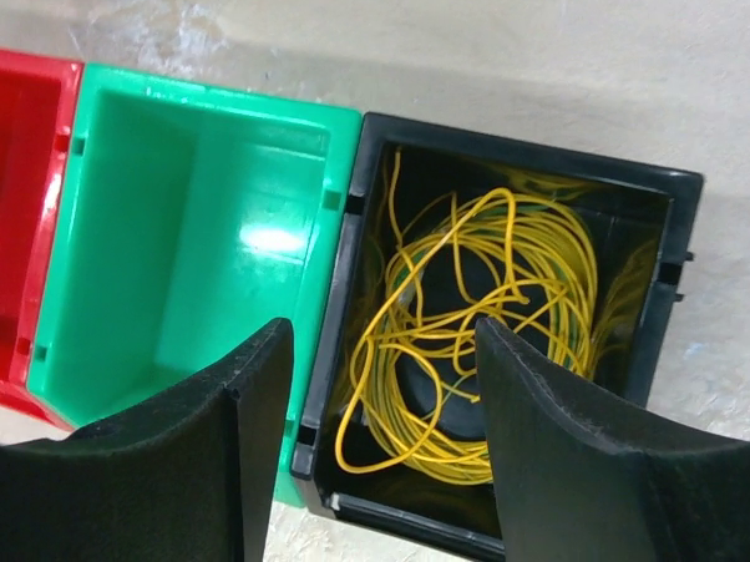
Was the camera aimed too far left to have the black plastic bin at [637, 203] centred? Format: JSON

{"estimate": "yes"}

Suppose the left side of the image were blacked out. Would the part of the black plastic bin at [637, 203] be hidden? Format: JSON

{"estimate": "no"}

